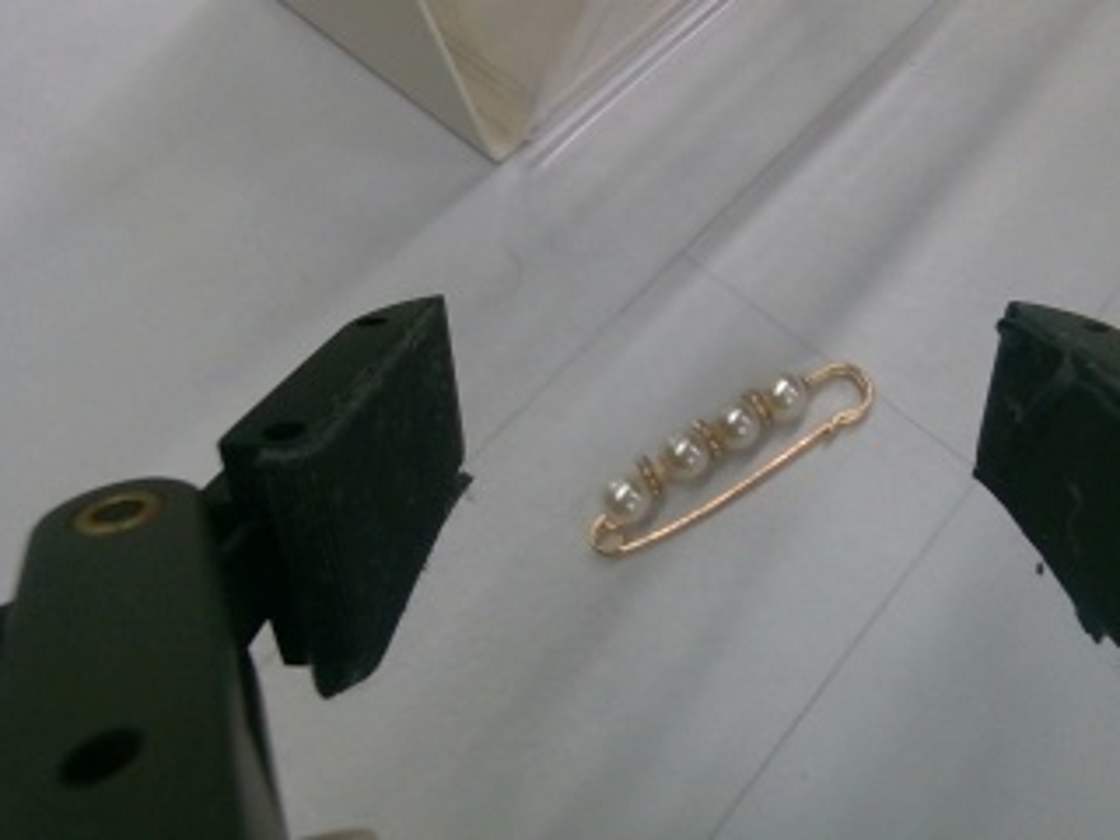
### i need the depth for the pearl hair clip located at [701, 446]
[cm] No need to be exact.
17

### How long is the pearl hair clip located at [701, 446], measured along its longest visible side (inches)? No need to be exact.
3

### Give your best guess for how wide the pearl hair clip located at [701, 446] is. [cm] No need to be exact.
2

